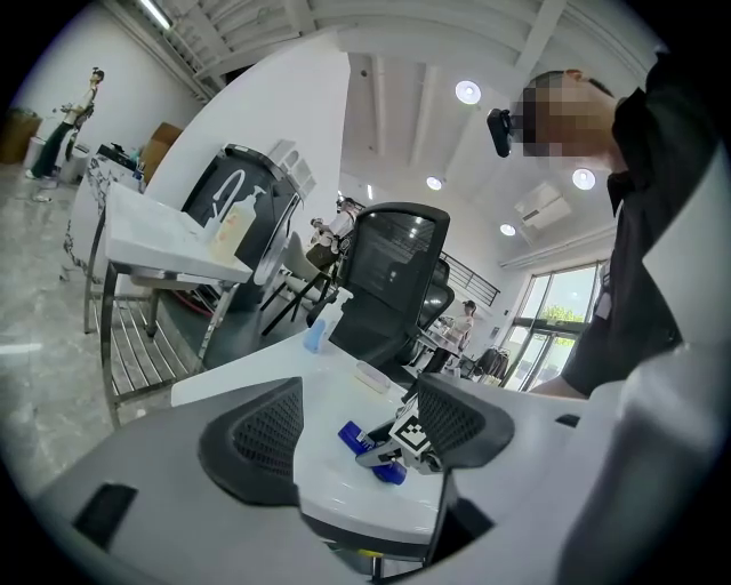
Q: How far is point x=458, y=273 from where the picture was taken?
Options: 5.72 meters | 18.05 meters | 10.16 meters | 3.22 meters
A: 5.72 meters
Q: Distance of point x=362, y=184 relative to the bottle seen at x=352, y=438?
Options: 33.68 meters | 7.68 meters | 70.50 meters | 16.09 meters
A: 7.68 meters
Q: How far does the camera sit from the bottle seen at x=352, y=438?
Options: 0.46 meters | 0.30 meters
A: 0.30 meters
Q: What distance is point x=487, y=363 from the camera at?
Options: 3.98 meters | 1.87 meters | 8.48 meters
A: 3.98 meters
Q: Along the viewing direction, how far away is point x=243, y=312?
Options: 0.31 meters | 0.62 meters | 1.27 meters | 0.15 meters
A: 1.27 meters
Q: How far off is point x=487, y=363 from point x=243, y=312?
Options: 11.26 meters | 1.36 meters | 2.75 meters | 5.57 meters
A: 5.57 meters
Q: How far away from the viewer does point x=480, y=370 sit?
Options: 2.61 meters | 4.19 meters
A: 4.19 meters
